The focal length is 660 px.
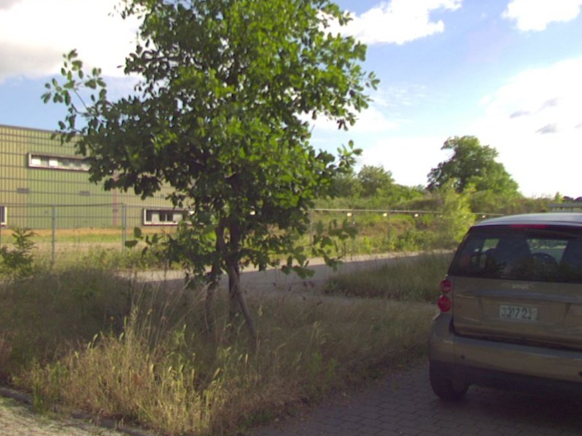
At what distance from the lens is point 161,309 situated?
960cm

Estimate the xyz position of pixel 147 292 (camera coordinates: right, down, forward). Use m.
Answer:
(-2.20, 1.10, 9.89)

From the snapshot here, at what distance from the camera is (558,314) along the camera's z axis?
5001 millimetres

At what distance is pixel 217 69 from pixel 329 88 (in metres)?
1.29

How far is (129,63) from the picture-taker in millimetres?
7520

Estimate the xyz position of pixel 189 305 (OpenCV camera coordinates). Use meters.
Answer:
(-1.31, 1.10, 8.41)

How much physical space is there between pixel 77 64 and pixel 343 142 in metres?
3.04

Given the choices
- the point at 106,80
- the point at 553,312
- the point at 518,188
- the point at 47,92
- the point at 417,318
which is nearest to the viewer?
the point at 553,312

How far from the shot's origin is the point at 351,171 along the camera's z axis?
25.1 ft

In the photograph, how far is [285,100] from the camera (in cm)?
757

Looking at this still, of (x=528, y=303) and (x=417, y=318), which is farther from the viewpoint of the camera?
(x=417, y=318)

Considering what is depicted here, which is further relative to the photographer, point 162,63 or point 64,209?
point 64,209

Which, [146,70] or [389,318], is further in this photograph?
[389,318]

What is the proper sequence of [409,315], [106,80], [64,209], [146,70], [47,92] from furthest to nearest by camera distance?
[64,209]
[409,315]
[146,70]
[106,80]
[47,92]

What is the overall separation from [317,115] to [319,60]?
128cm

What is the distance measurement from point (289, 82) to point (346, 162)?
1.11 m

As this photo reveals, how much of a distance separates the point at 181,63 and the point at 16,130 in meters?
59.1

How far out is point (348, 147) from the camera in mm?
7686

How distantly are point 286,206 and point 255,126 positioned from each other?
1.23 meters

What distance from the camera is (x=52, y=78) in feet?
19.8

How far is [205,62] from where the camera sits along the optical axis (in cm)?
761

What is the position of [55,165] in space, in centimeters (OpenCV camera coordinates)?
(-2386, -518, 6431)

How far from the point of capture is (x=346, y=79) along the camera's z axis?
7273 millimetres
